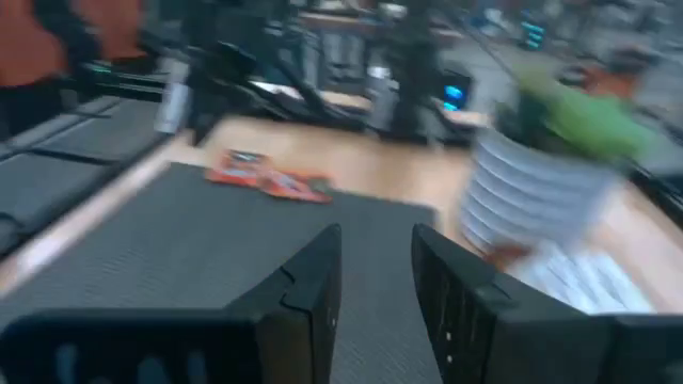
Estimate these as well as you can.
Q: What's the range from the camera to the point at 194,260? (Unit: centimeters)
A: 32.9
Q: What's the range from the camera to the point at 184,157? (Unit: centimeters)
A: 49.3
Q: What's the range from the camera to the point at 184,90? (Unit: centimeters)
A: 54.6
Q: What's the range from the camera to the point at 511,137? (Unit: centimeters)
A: 31.7
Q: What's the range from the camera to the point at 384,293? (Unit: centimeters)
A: 31.8
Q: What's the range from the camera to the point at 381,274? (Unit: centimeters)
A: 33.7
